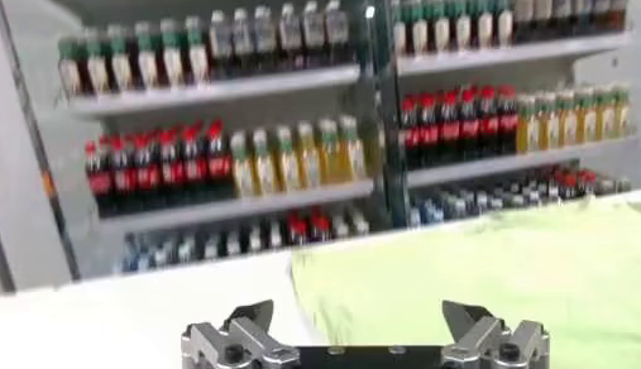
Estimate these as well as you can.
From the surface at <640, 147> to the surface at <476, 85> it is 0.70m.
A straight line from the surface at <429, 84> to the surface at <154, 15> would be 0.83m long.
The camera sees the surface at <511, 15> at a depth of 1.17m.
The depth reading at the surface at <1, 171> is 1.37m.
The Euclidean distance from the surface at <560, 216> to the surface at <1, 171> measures 1.59m.
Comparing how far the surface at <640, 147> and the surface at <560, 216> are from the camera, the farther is the surface at <640, 147>.
